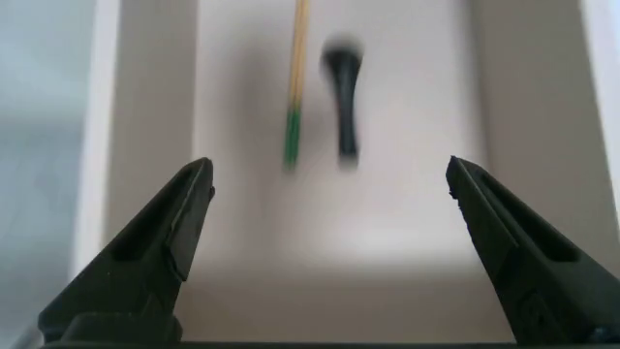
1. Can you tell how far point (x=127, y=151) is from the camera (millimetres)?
244 mm
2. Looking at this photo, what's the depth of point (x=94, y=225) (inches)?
8.7 in
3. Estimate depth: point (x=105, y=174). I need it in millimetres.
220 mm
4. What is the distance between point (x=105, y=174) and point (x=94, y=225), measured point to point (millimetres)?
36 mm
